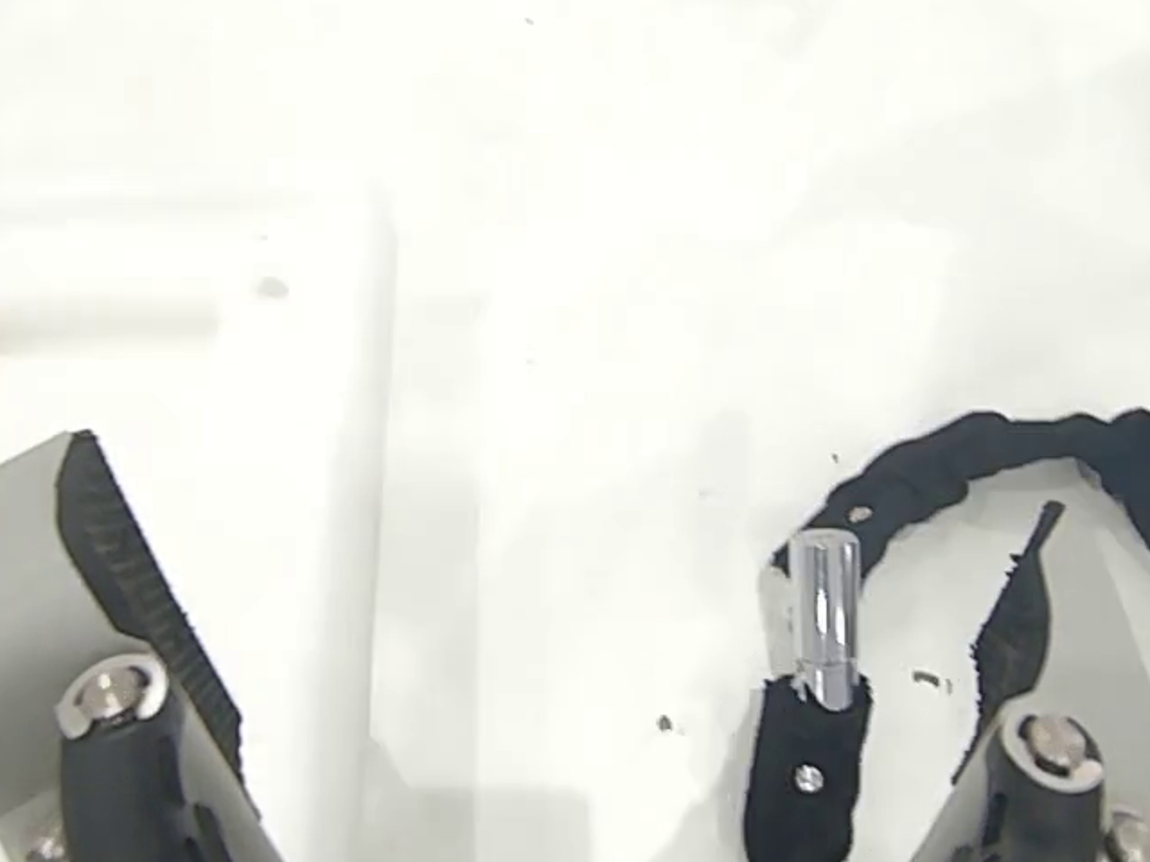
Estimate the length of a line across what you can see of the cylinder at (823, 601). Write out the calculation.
True span ≈ 5.0 cm
Edges: (823, 528), (823, 706)
Span in pixels = 706 − 528 = 178 px
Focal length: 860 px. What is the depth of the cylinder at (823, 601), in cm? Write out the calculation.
Distance from the camera = focal length × true span / span in pixels = 860 × 5.0 / 178 = 24.2 cm
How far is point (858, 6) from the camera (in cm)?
38.2
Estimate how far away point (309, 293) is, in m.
0.286
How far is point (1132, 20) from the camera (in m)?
0.377
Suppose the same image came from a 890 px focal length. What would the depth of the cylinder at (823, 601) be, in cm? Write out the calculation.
Distance from the camera = focal length × true span / span in pixels = 890 × 5.0 / 178 = 25.0 cm
